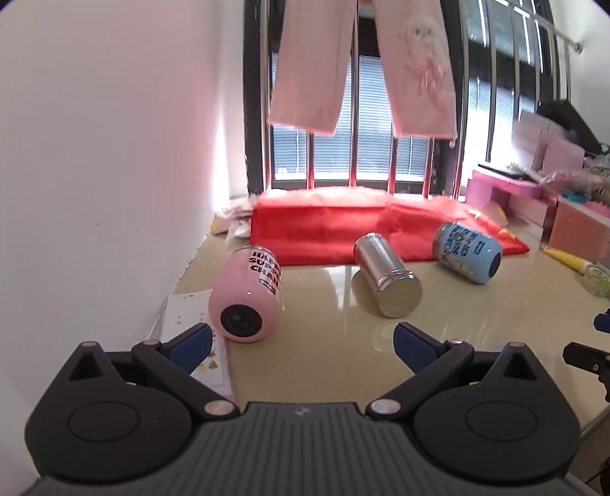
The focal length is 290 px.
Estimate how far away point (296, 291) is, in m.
0.423
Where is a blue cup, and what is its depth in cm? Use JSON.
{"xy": [468, 252], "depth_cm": 41.1}
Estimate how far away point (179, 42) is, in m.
0.367
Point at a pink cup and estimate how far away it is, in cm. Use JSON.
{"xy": [246, 293], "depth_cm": 28.7}
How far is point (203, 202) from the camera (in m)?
0.618
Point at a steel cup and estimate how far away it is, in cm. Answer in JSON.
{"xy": [387, 280], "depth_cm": 34.4}
